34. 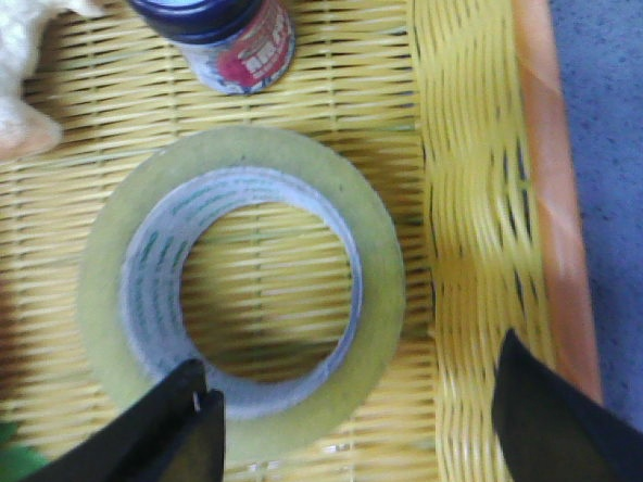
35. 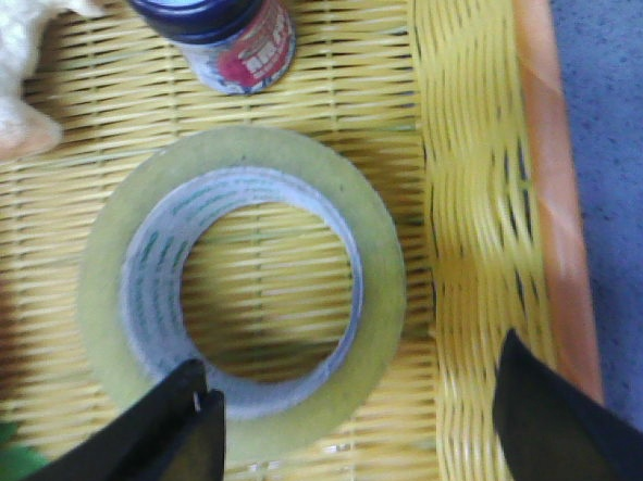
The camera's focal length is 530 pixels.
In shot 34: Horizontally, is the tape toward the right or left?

Left.

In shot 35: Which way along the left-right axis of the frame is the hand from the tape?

Right.

